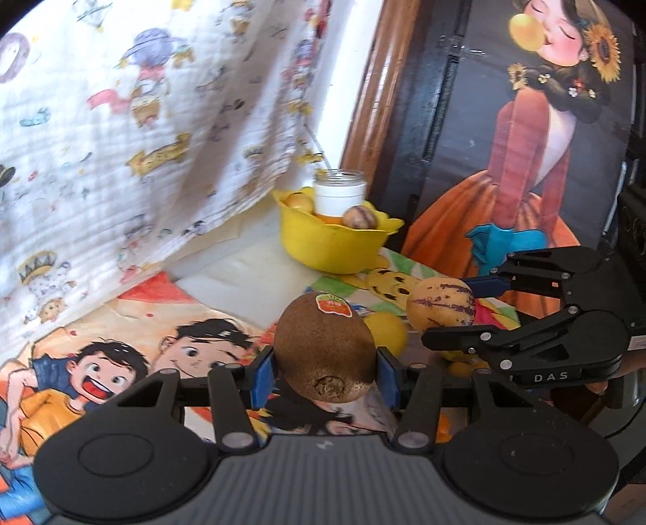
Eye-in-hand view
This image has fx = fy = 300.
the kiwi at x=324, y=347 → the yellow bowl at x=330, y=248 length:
31.6 cm
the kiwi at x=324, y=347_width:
4.8 cm
